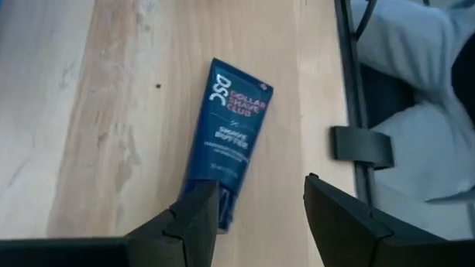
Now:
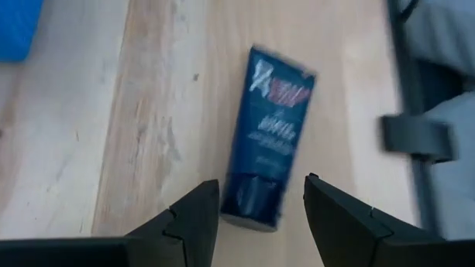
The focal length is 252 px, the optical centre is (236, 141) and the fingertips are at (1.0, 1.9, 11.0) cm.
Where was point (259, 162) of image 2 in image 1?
[213, 169]
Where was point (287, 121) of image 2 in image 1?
[244, 129]
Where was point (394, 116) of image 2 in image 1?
[343, 127]
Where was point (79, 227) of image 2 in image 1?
[34, 230]
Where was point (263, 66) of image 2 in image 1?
[224, 77]
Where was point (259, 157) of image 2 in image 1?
[212, 164]
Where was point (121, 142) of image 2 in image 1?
[80, 148]
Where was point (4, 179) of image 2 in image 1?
out of view
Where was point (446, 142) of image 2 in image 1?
[389, 151]
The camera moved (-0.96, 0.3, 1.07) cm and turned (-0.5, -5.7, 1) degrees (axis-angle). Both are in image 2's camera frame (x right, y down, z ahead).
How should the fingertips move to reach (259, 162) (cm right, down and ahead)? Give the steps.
Same point in image 1: (213, 169)
Lens distortion: small
Corrected for the turn = (213, 169) rotated by (0.5, 5.7, -1) degrees = (239, 167)
Shift in x = 239 - 259 = -20 px
Pixels from centre = 239 - 236 = 3 px
Depth = (focal length · move right - pixels from centre · move ahead) / shift = (252 · (-0.96) - 3 · 1.07) / (-20) = (-241.92 - 3.21) / (-20) = -245.13 / (-20) = 12.3 cm
Right of the camera = (x - centre x) · depth / focal length = (259 - 236) · 12.3 / 252 = 1.1 cm
Down from the camera = (y - centre y) · depth / focal length = (162 - 141) · 12.3 / 252 = 1.0 cm
From the fingertips = (right, down, depth) - fingertips = (1.1, 1.0, 12.3) - (1.0, 1.9, 11.0) = (0.1, -0.9, 1.3) cm
Would the fingertips close on that exact spot? maybe
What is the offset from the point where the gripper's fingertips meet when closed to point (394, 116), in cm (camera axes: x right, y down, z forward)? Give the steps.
Same point in image 1: (343, 127)
Lens distortion: small, but the parallax is too slight for a reliable depth
Depth by eye ≈ 17.0 cm
Right of the camera = (x - centre x) · depth / focal length = (394 - 236) · 17.0 / 252 = 10.7 cm
Down from the camera = (y - centre y) · depth / focal length = (116 - 141) · 17.0 / 252 = -1.7 cm
From the fingertips = (right, down, depth) - fingertips = (10.7, -1.7, 17.0) - (1.0, 1.9, 11.0) = (9.7, -3.6, 6.0) cm
Would the fingertips close on that exact spot? no
